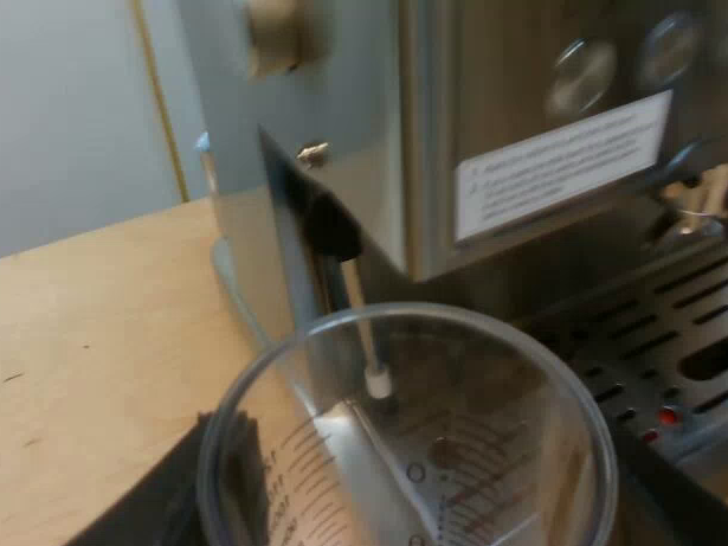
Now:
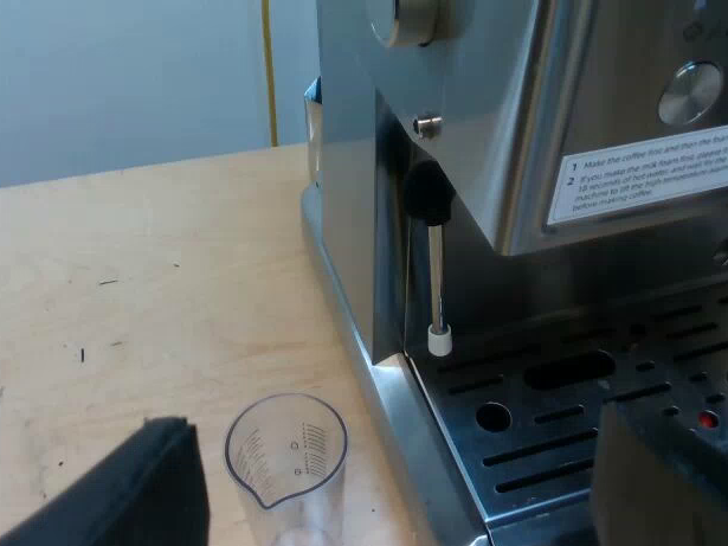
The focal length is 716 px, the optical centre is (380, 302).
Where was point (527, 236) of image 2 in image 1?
[438, 255]
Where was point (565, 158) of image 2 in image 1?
[461, 165]
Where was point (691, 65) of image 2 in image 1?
[580, 43]
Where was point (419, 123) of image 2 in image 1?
[305, 152]
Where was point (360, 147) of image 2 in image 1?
[255, 190]
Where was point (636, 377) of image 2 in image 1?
[586, 383]
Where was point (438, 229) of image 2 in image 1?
[351, 263]
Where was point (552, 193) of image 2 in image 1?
[455, 206]
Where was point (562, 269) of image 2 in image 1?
[492, 284]
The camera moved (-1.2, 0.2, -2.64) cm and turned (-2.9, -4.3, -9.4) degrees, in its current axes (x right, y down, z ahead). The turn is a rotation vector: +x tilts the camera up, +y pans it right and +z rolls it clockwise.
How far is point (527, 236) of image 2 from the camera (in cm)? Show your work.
In image 1: (438, 255)
Lens distortion: small
Without the rotation = (438, 255) rotated by (2.9, 4.3, 9.4) degrees = (503, 233)
Shift in x = 503 − 527 = -24 px
Pixels from centre = 503 − 380 = 123 px
Depth = (focal length × move right − pixels from centre × move ahead) ÷ shift = (716 × (-1.2) − 123 × (-2.64)) ÷ (-24) = (-859.2 − (-324.72)) ÷ (-24) = -534.48 ÷ (-24) = 22.3 cm
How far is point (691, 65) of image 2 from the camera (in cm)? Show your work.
In image 1: (580, 43)
Lens distortion: small
Without the rotation = (580, 43) rotated by (2.9, 4.3, 9.4) degrees = (689, 36)
Shift in y = 36 − 65 = -29 px
Pixels from centre = 36 − 302 = -266 px
Depth = (focal length × move down − pixels from centre × move ahead) ÷ shift = (716 × 0.2 − (-266) × (-2.64)) ÷ (-29) = (143.2 − 702.24) ÷ (-29) = -559.04 ÷ (-29) = 19.3 cm
